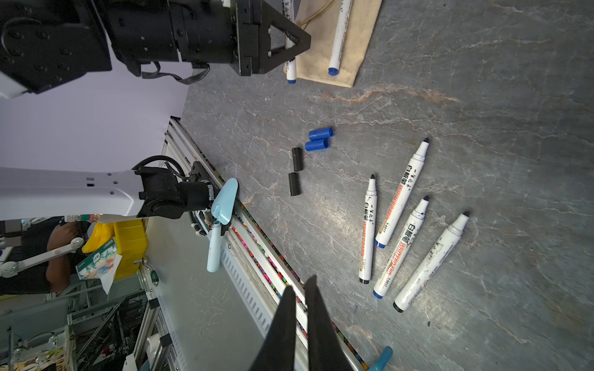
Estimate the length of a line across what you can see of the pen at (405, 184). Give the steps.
Actual size ≈ 12.5 cm
Edges: (378, 246), (427, 137)
Apparent size = √((427 − 378)² + (246 − 137)²) = 120 px
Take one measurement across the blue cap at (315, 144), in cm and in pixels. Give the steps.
Actual size ≈ 3.6 cm
Edges: (305, 147), (328, 142)
Apparent size = √((328 − 305)² + (147 − 142)²) = 24 px
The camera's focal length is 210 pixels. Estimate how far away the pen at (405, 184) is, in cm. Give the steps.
Distance = focal length × actual size / apparent size = 210 × 12.5 / 120 = 21.9 cm
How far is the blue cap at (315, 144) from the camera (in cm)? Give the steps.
Distance = focal length × actual size / apparent size = 210 × 3.6 / 24 = 31.5 cm
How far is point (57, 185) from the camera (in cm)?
28.9
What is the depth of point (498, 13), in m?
0.19
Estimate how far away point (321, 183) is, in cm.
30.8
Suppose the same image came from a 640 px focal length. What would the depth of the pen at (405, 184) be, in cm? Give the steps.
Distance = focal length × actual size / apparent size = 640 × 12.5 / 120 = 66.7 cm
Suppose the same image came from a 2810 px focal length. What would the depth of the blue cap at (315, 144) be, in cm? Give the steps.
Distance = focal length × actual size / apparent size = 2810 × 3.6 / 24 = 421.5 cm
